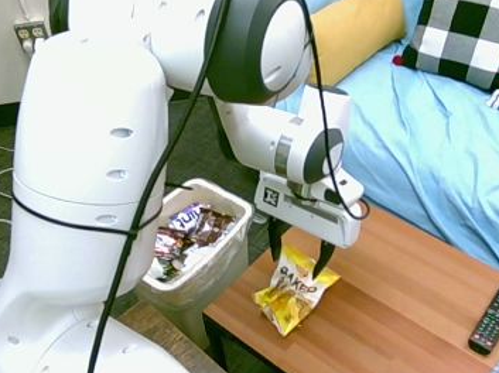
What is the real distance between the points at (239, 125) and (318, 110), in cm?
12.0
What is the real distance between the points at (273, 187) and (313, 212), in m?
0.089
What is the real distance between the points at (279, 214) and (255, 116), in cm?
23.2
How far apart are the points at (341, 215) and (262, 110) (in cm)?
22.0
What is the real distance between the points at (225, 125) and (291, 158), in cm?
10.6
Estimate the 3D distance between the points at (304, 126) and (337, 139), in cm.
5.3
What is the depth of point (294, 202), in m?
0.964
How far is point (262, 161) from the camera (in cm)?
81.5
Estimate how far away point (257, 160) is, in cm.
81.7
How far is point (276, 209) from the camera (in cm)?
99.0
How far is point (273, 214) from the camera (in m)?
1.007
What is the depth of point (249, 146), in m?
0.809
